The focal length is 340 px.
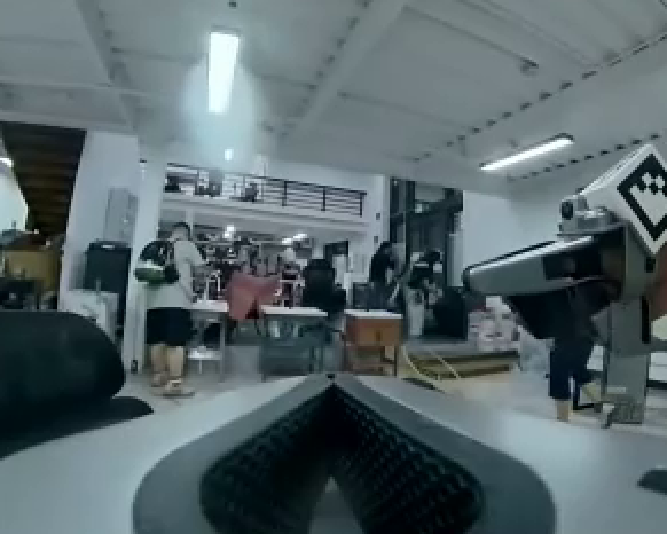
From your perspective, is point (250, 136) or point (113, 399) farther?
point (250, 136)

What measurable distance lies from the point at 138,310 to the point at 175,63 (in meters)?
2.50

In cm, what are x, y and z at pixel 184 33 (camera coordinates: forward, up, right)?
(214.3, 177.3, -116.9)

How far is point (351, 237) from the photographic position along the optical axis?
5.36m

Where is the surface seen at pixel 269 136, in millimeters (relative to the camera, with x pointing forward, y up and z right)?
(3975, 1592, -794)

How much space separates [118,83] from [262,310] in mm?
2944

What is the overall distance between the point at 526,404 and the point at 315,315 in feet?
8.31

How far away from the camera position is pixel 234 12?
6.372ft

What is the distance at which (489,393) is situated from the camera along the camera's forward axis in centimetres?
377.9

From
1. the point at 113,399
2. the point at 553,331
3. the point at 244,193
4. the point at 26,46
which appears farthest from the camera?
the point at 244,193

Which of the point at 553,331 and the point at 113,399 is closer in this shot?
the point at 553,331

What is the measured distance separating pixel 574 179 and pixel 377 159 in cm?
298.6

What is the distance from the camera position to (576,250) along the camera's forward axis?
0.23m

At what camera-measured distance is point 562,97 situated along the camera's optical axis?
2658mm

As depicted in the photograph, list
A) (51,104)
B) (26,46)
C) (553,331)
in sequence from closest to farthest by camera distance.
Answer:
(553,331)
(26,46)
(51,104)

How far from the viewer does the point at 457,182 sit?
4931 millimetres

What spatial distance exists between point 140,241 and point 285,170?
2331 millimetres

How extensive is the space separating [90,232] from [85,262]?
38.4 cm

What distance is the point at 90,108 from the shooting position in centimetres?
323.6

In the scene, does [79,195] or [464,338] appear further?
[464,338]

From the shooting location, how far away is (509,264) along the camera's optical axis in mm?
258

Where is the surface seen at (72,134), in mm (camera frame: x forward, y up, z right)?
(3464, 1544, -3292)

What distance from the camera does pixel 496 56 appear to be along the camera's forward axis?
2285 millimetres
